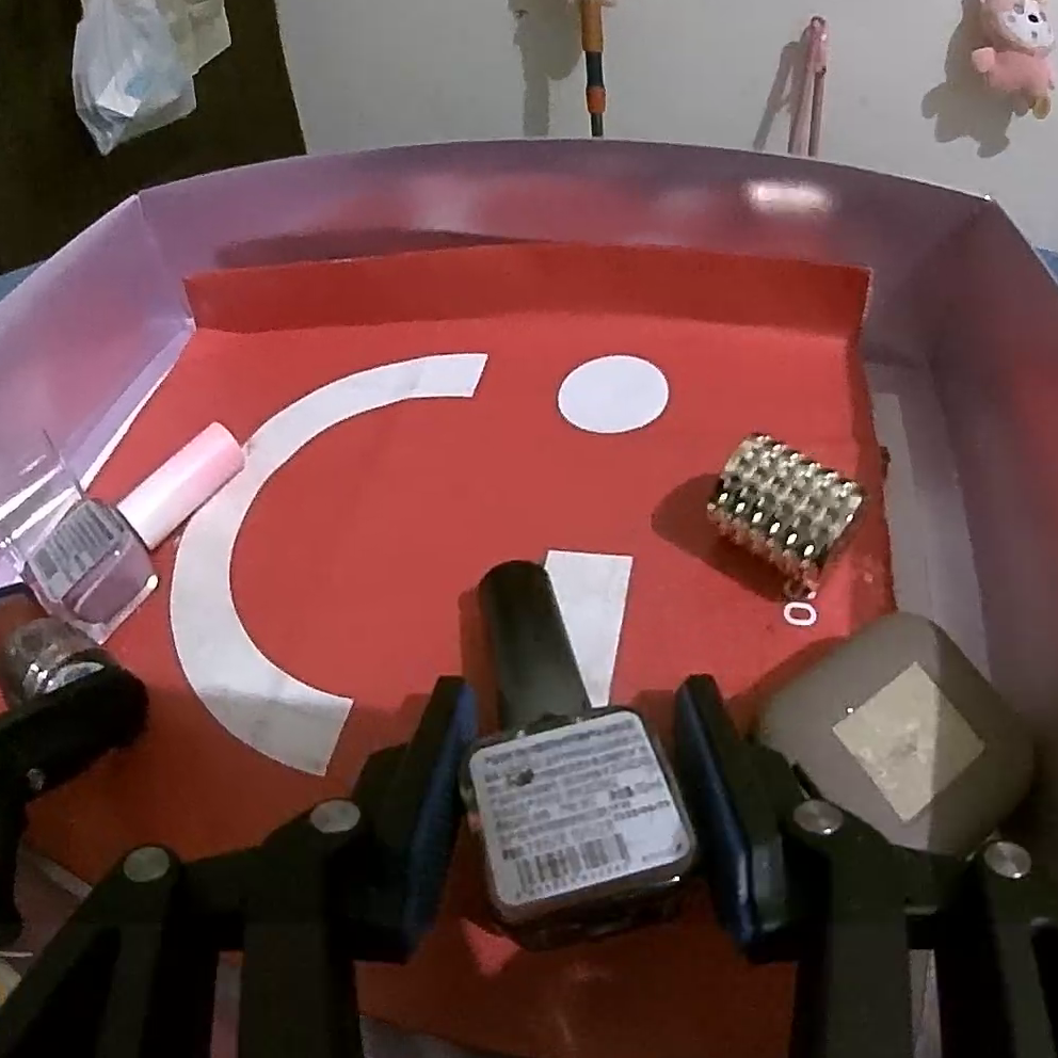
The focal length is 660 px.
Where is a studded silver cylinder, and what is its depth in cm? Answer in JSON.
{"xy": [781, 503], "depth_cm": 13.2}
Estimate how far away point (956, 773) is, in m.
0.095
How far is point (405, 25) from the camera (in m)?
0.969
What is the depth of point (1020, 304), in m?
0.127
